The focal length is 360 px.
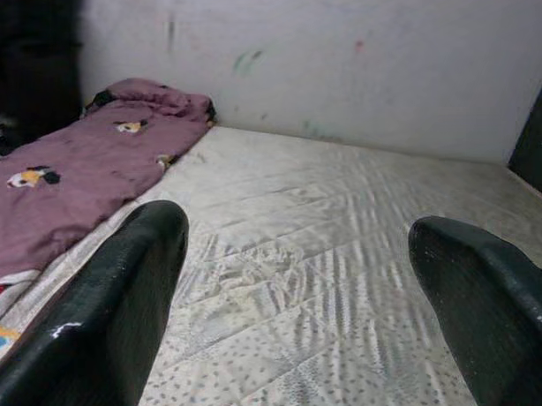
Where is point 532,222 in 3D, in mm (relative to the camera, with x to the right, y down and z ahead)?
(769, 58, 1028)

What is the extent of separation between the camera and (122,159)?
3.412 feet

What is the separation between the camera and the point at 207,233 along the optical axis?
80.9 cm

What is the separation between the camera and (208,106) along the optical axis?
4.656 ft

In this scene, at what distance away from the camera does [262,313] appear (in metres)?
0.615

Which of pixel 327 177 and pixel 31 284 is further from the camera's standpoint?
pixel 327 177

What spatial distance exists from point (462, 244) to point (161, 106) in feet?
4.838

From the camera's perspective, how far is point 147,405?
1.495 ft

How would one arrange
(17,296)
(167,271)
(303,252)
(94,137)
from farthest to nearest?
(94,137)
(303,252)
(17,296)
(167,271)

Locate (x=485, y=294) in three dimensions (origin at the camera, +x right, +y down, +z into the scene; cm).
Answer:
(4.2, 1.8, 7.0)

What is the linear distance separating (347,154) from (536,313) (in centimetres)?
135.1

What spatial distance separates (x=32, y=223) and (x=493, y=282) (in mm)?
838

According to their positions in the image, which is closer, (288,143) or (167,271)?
(167,271)

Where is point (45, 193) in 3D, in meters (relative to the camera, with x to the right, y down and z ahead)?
(-0.529, -0.022, 0.843)

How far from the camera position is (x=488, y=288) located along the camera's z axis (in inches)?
2.68

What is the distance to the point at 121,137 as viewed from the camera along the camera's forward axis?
1192 millimetres

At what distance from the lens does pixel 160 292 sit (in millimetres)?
83

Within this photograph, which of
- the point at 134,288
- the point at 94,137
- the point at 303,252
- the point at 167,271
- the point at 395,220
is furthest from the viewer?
the point at 94,137

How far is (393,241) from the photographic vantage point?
85.9cm

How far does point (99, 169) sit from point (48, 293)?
446mm

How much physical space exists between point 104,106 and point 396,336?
1333mm

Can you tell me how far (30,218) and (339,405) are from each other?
691 millimetres
